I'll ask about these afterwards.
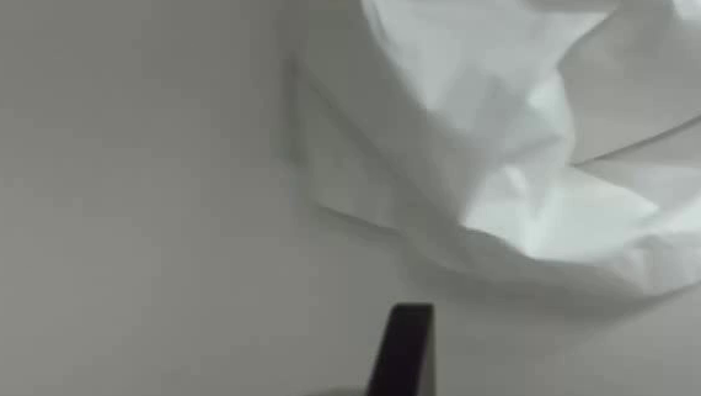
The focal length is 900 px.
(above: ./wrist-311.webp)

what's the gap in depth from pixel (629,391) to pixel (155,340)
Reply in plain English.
Approximately 7.0 centimetres.
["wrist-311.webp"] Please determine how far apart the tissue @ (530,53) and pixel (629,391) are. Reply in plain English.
The distance is about 15.0 centimetres.
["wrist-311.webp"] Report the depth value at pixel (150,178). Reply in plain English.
39.7 centimetres or so.
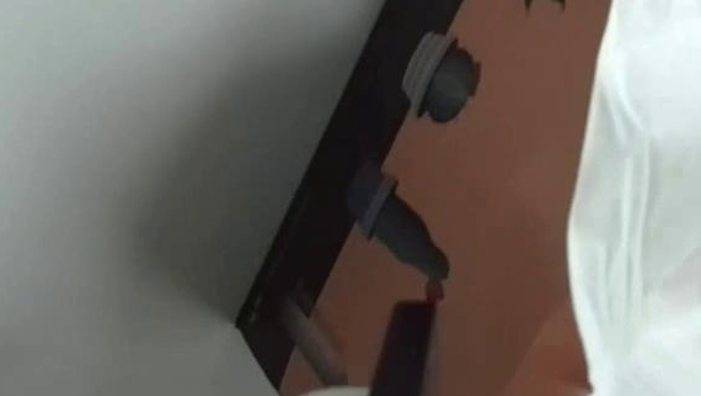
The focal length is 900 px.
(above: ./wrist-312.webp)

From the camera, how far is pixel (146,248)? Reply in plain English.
Approximately 29.9 centimetres.
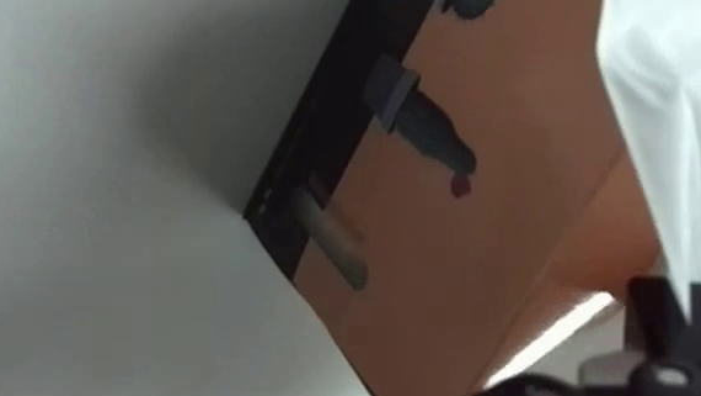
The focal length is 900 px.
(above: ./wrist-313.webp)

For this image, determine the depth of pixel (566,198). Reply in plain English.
Around 22.4 centimetres.
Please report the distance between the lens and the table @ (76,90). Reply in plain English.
27.5 centimetres.
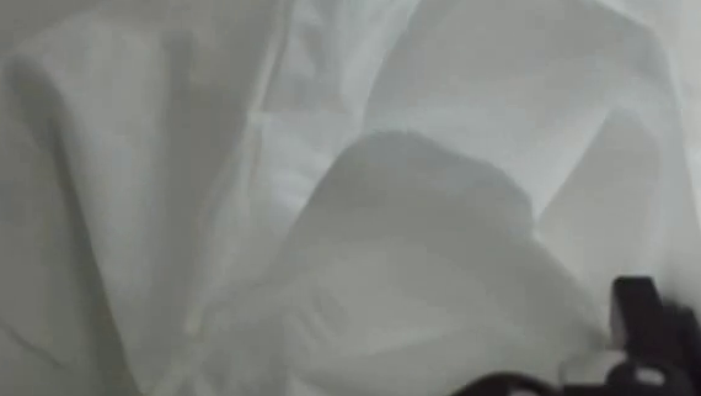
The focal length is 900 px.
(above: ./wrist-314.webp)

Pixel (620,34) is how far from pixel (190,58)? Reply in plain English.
Approximately 9.4 centimetres.
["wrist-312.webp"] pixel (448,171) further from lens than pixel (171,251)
No
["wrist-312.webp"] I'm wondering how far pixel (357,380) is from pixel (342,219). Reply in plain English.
Around 5.1 centimetres, point to point.
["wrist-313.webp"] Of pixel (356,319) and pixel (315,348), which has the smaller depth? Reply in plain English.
Closer: pixel (356,319)
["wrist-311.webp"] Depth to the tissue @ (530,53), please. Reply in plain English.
Approximately 32.0 centimetres.
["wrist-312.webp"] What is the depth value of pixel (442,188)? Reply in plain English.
Close to 25.2 centimetres.
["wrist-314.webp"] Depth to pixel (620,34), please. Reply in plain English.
That's 20.0 centimetres.
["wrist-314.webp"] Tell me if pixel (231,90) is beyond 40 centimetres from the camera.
No
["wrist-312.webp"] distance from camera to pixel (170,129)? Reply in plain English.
Somewhere near 28.1 centimetres.
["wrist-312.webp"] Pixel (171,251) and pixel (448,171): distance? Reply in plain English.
It's about 10.1 centimetres.
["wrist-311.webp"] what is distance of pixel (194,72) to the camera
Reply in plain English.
About 37.0 centimetres from the camera.
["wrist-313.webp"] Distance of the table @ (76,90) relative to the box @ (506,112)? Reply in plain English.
Roughly 12.2 centimetres in a straight line.
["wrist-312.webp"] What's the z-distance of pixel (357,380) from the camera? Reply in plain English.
26.9 centimetres.
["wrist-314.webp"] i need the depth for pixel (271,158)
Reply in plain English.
The depth is 20.7 centimetres.
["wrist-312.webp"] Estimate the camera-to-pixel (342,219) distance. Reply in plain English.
Maybe 28.8 centimetres.
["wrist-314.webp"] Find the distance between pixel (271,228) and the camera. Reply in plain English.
21.3 centimetres or so.
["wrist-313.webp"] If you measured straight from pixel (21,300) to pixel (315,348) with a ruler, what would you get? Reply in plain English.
About 13.2 centimetres apart.
